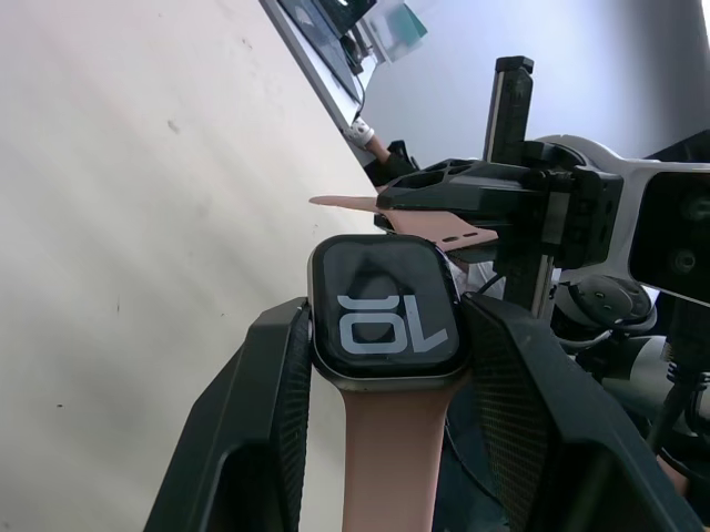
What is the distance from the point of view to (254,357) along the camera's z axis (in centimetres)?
7.2

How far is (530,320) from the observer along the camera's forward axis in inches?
3.08

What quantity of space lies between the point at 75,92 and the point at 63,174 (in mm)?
48

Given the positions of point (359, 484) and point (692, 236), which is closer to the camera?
point (359, 484)

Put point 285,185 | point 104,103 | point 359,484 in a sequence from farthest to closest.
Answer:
point 285,185 → point 104,103 → point 359,484

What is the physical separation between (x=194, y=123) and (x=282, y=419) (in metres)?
0.238

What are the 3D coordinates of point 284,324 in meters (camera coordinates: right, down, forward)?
(-0.014, 0.011, 0.084)

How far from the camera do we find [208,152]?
0.258 m

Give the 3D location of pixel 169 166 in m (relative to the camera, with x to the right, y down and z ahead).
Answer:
(-0.095, -0.050, 0.221)

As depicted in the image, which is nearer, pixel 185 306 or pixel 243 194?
pixel 185 306

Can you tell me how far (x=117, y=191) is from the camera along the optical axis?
183 mm

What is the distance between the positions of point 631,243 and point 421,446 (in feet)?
0.378

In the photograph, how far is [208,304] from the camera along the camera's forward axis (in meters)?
0.201

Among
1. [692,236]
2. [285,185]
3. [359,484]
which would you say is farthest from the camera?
[285,185]

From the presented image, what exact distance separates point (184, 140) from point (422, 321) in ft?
0.664

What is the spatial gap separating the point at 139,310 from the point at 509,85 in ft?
0.520

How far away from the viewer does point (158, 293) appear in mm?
179

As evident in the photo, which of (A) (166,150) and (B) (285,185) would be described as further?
(B) (285,185)

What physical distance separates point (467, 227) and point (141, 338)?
4.86 inches

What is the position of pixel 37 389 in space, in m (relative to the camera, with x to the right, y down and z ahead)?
(-0.093, 0.036, 0.127)

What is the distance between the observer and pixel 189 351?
0.586ft

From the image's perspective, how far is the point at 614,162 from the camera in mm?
157

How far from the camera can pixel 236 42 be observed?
1.217 ft
